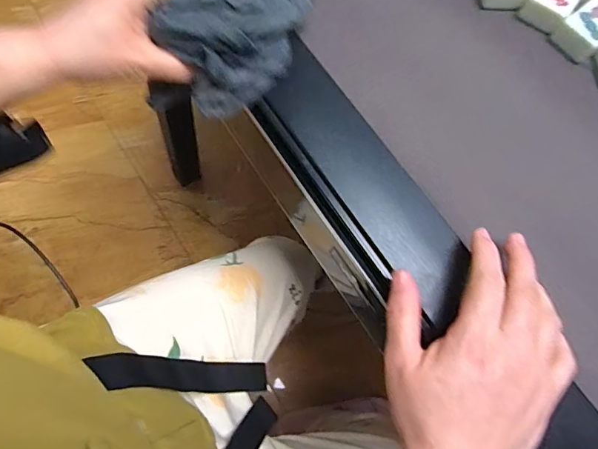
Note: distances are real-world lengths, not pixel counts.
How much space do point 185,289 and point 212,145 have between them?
814mm

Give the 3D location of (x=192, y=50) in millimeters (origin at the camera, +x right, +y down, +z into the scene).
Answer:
(-75, -123, 302)

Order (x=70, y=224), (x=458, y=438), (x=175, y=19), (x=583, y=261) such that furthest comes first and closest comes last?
(x=70, y=224) → (x=583, y=261) → (x=175, y=19) → (x=458, y=438)

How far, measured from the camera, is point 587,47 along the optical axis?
40.2 centimetres

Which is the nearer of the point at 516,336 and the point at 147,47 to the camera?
the point at 516,336

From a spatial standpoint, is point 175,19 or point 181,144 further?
point 181,144

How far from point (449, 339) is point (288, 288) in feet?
1.032

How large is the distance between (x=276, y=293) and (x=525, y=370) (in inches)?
12.92

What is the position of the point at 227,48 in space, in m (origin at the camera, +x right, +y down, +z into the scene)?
(-0.051, -0.124, 0.304)

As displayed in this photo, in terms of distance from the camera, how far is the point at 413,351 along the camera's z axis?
28.2cm

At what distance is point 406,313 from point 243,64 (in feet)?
0.668

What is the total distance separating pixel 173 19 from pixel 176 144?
0.838 metres

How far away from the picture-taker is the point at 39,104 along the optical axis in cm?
111.6

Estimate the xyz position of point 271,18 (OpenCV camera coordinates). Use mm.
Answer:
(-21, -151, 318)

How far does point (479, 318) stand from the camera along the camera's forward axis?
0.906 feet

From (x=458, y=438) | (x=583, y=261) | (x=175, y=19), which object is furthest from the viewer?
(x=583, y=261)

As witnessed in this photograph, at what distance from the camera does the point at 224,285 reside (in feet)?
1.709

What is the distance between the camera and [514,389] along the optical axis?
26.9 centimetres

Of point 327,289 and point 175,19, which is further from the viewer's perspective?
point 327,289

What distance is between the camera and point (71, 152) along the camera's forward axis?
1084 mm

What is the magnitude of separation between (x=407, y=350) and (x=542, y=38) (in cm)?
31.9

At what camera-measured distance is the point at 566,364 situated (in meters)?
0.295

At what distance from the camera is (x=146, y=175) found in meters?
1.092
